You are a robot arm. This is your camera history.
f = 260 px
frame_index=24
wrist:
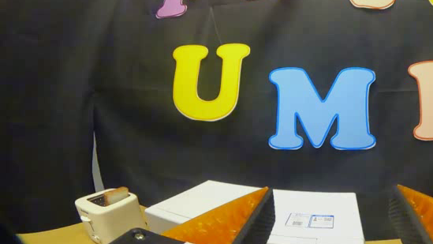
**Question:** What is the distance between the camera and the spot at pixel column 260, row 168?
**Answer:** around 866mm

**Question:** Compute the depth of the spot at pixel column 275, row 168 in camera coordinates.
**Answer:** around 842mm

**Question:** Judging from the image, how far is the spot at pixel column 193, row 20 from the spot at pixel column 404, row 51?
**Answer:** around 843mm

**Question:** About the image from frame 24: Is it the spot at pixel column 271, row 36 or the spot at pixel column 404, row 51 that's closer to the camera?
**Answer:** the spot at pixel column 404, row 51

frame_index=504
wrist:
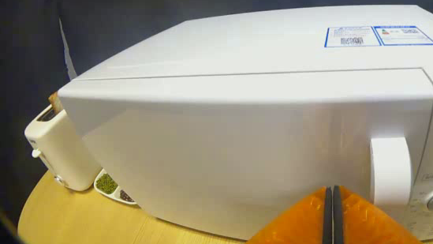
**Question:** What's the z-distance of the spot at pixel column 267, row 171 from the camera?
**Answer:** around 165mm

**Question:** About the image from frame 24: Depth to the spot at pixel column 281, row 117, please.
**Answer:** around 829mm

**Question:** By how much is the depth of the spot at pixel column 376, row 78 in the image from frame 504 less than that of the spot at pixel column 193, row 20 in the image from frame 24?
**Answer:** 920mm

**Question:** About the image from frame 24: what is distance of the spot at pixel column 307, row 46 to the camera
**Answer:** around 792mm

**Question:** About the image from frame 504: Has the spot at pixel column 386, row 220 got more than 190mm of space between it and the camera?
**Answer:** no

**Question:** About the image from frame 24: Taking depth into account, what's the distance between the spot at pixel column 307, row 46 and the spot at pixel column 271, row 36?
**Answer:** around 143mm

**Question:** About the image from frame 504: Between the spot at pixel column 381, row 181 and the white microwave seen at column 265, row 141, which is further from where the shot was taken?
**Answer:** the white microwave seen at column 265, row 141

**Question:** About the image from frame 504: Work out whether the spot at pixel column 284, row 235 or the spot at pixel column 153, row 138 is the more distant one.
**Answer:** the spot at pixel column 153, row 138

